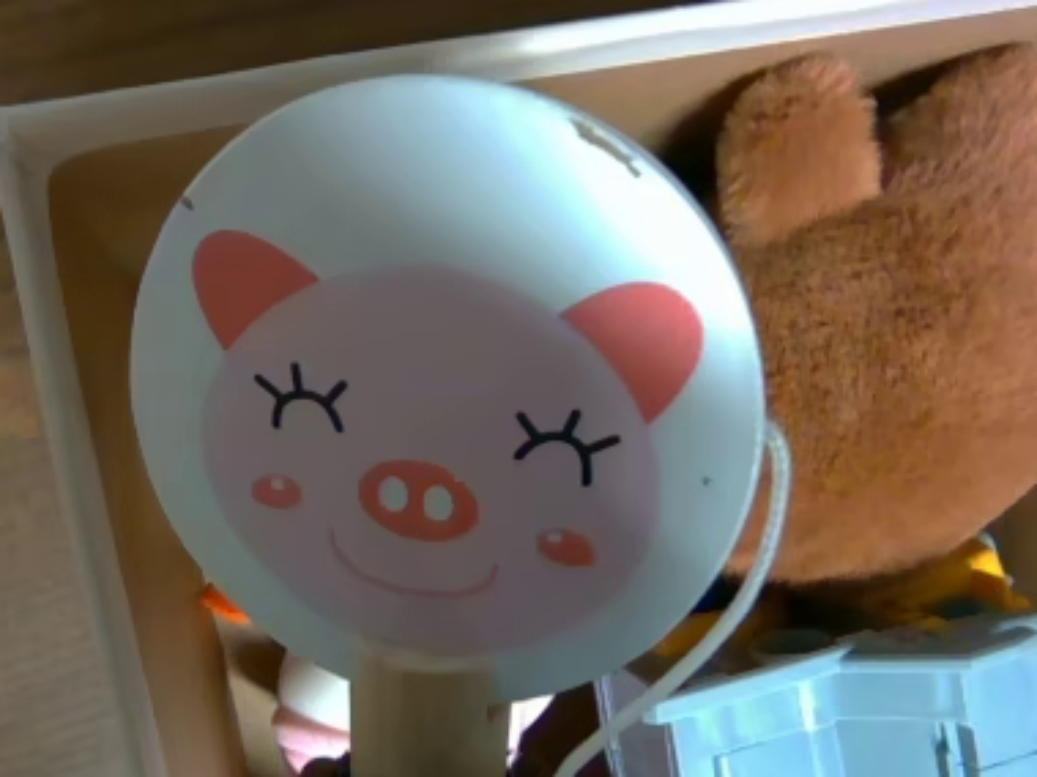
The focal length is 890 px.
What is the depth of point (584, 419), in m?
0.070
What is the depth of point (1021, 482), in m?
0.153
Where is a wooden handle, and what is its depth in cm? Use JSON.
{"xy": [430, 726], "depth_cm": 7.9}
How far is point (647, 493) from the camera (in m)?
0.072
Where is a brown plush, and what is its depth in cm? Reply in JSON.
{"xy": [915, 264], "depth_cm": 13.6}
